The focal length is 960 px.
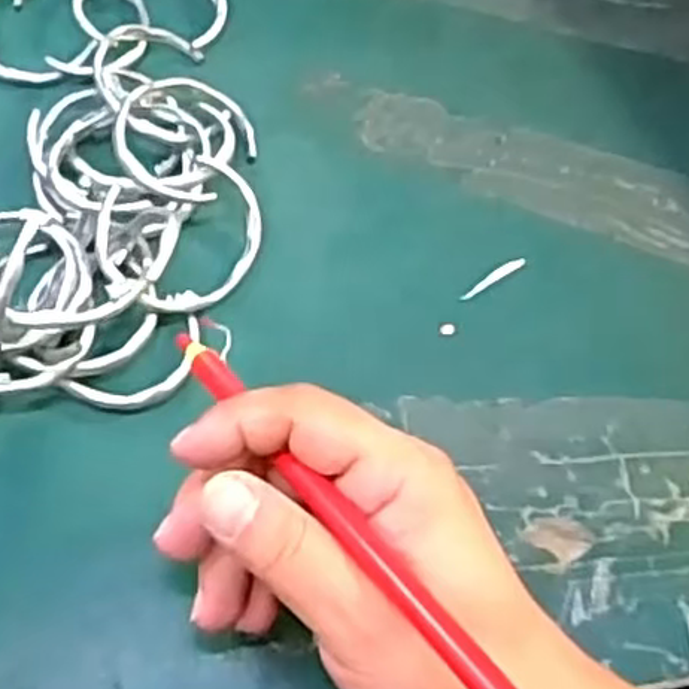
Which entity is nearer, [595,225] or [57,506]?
[57,506]

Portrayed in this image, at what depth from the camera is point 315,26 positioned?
0.427m

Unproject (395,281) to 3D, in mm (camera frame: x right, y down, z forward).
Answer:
(19, -25, 379)

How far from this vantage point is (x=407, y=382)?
1.188ft

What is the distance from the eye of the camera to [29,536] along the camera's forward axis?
0.322 meters

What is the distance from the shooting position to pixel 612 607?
1.108 feet

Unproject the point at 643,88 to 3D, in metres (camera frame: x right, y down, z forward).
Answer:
(0.131, -0.113, 0.431)

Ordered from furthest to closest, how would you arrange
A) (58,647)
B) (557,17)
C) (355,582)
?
(557,17) > (58,647) > (355,582)

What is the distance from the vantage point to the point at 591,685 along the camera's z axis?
285 millimetres

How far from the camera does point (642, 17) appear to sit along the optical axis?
0.450 metres

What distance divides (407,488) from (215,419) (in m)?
0.056

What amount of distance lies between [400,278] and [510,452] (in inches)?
3.03

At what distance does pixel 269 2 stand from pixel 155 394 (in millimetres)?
199

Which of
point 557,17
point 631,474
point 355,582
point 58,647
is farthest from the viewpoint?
point 557,17

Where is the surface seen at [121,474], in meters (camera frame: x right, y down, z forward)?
(-0.077, 0.045, 0.333)

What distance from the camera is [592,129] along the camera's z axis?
42.0cm

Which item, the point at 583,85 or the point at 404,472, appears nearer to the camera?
the point at 404,472

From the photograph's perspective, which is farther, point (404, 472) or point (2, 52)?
point (2, 52)

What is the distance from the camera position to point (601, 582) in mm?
340

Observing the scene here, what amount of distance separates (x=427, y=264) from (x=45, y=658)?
0.197 metres

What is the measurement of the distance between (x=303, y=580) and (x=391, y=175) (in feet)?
0.639

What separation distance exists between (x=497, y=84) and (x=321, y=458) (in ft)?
0.723

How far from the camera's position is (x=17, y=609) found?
313mm
